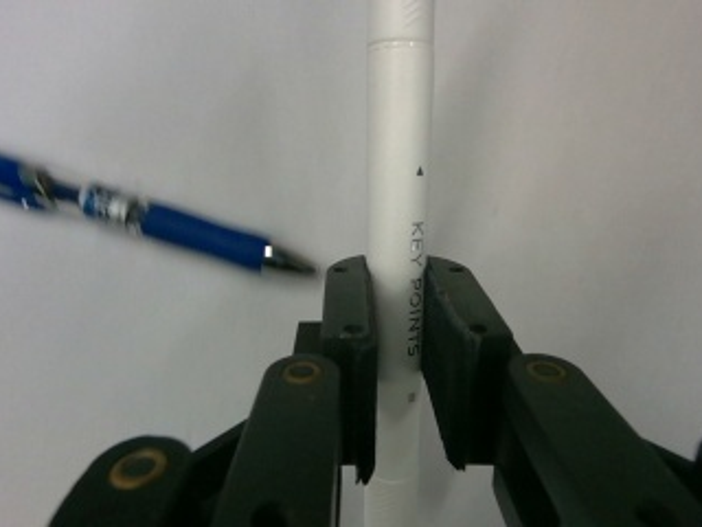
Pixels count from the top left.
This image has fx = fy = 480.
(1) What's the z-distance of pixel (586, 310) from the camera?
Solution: Around 0.142 m
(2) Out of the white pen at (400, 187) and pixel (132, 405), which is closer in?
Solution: The white pen at (400, 187)
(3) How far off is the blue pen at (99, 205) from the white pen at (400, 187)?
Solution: Around 0.105 m
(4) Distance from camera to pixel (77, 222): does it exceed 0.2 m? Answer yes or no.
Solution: No
